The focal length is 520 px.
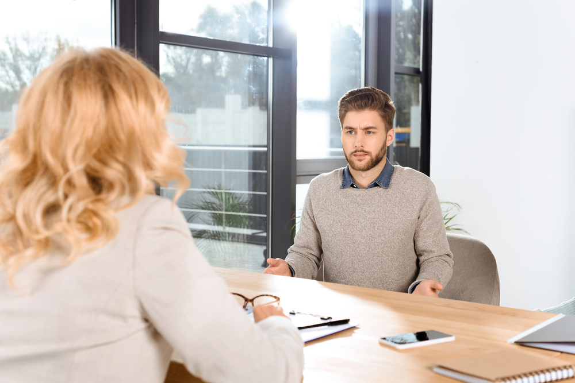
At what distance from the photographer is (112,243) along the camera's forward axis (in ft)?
2.52

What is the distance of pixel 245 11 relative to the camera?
11.0ft

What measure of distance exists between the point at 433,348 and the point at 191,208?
2333 mm

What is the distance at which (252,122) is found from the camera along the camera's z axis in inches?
137

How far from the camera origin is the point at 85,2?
105 inches

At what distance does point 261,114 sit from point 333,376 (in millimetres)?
2690

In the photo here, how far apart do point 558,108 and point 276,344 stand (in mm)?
3155

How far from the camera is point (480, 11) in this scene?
12.3 feet

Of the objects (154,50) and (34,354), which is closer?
(34,354)

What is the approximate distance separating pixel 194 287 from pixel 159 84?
349 millimetres

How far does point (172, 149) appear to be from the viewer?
85 centimetres

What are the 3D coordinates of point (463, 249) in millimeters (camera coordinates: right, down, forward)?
(740, 245, 2184)

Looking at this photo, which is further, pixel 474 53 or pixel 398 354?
pixel 474 53

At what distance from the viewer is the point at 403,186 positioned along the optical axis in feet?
7.32

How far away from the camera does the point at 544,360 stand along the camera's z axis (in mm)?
1032

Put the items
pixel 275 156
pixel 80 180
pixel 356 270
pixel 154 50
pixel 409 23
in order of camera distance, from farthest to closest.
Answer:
1. pixel 409 23
2. pixel 275 156
3. pixel 154 50
4. pixel 356 270
5. pixel 80 180

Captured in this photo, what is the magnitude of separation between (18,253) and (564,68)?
3482 millimetres

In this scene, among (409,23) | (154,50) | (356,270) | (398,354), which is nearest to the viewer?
(398,354)

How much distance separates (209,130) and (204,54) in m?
0.46

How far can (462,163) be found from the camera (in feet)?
12.7

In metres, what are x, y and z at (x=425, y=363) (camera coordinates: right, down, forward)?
(0.28, 0.35, 1.06)

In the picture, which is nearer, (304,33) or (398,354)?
(398,354)

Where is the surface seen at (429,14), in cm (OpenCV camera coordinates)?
(119, -149, 436)
